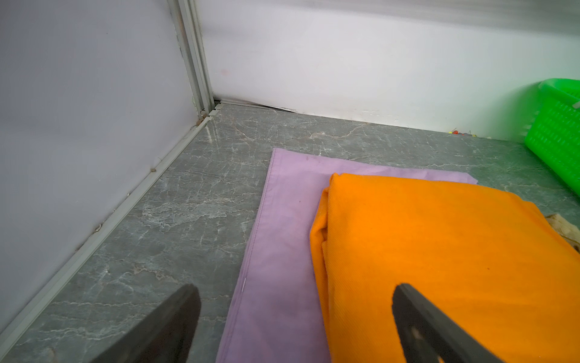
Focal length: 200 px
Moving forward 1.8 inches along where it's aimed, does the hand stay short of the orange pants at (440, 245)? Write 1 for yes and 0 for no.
1
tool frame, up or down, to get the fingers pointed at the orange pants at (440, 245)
You'd move down.
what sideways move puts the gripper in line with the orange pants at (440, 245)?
128 millimeters right, approximately.
